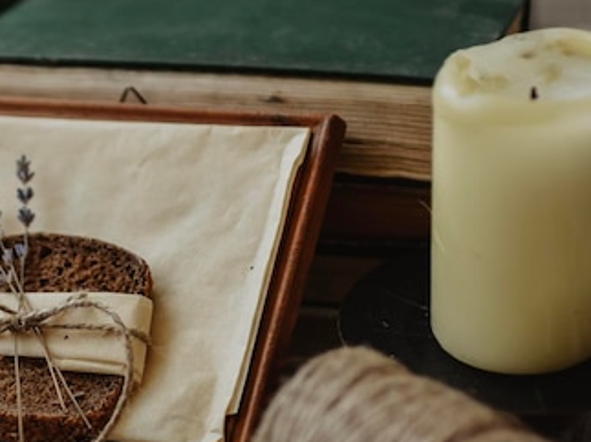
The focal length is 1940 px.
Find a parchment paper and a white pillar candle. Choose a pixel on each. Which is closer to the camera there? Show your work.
Parchment paper: at (141, 212), depth: about 90.4 cm
White pillar candle: at (527, 198), depth: about 73.9 cm
Depths: 73.9 < 90.4
Closer: white pillar candle
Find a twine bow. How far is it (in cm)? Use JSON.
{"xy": [35, 329], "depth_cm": 85.9}
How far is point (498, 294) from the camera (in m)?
0.77
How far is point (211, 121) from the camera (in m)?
0.91
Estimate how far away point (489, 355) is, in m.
0.78
